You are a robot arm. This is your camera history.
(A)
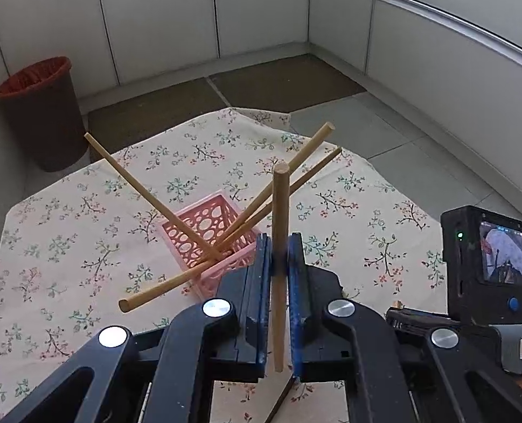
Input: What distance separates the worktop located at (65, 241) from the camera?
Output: 0.417 m
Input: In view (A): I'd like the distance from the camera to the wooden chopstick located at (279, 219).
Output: 0.117 m
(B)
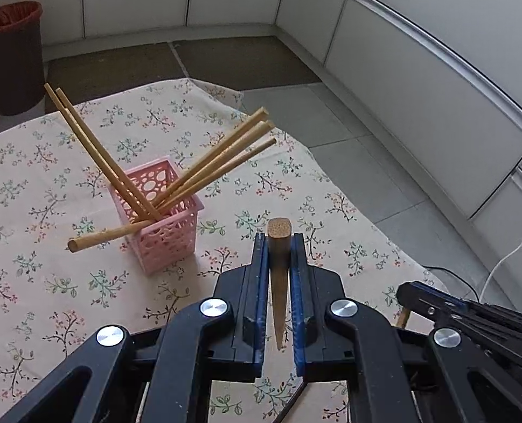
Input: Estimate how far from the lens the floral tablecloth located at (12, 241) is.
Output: 0.343 m
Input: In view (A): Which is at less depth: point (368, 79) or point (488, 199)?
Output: point (488, 199)
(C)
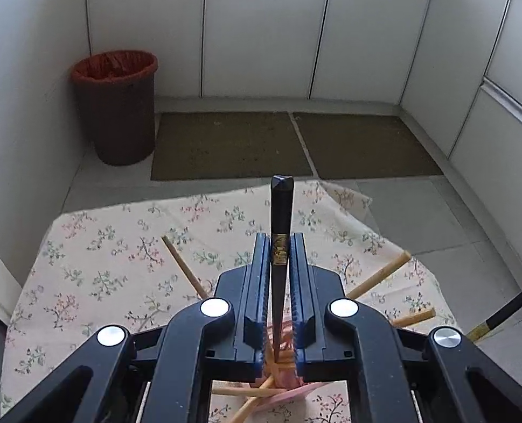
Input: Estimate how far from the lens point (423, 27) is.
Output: 0.998 m
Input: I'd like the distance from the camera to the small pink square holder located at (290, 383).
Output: 0.271 m
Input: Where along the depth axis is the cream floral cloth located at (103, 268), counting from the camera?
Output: 0.429 m
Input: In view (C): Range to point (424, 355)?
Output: 0.068 m
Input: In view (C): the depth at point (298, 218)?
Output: 0.524 m
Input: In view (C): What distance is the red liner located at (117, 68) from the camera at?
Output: 0.912 m
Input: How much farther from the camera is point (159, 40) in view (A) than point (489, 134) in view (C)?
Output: 0.252 m
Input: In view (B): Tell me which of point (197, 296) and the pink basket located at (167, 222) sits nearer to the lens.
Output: the pink basket located at (167, 222)
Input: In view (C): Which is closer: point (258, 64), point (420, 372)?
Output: point (420, 372)
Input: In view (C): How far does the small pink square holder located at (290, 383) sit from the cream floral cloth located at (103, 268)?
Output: 0.300 m
